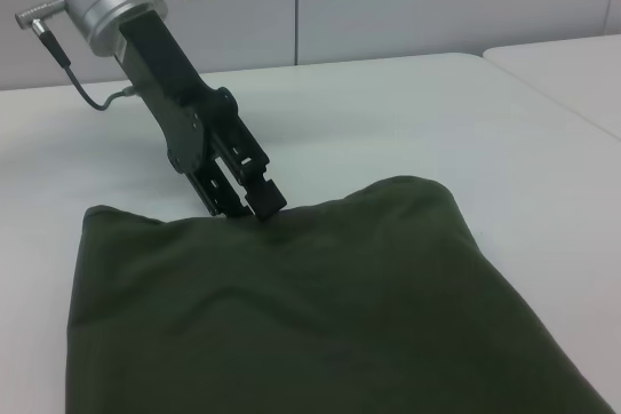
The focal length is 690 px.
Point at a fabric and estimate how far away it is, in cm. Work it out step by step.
Pixel: (355, 317)
Endpoints: (71, 309), (531, 309)
Size in the image = 531 - 71 = 460 px
Actual size: about 25.5 cm
Distance = focal length * actual size / size in the image = 690 * 25.5 / 460 = 38.2 cm
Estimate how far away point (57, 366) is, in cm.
36.1
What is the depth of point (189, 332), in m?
0.37
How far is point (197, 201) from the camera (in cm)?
51.0
